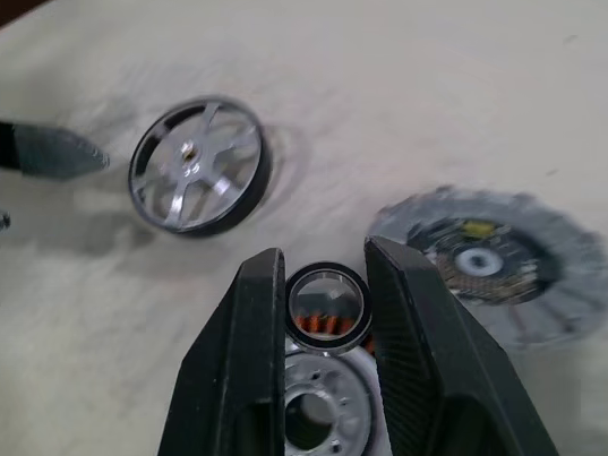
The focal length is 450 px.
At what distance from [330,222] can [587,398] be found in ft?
0.404

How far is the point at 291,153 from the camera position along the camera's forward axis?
25.9 cm

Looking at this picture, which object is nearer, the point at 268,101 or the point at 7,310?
the point at 7,310

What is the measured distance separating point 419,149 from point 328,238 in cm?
6.9

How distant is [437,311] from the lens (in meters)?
0.072

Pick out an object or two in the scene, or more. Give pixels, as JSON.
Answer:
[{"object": "small dark ring", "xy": [327, 307]}]

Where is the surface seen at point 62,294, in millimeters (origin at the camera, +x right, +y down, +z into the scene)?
(-132, 37, 238)

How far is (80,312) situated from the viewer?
0.227 meters

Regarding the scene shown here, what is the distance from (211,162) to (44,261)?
12.0cm

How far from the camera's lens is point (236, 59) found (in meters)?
0.348

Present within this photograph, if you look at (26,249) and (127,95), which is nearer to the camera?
(26,249)

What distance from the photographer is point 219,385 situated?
0.063 meters

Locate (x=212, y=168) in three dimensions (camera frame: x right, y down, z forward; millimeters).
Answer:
(-49, -32, 237)

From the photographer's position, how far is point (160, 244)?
244mm

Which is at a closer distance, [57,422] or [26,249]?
[57,422]

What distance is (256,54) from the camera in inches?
13.59

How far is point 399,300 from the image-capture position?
7.7 cm

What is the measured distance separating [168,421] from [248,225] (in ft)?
0.585
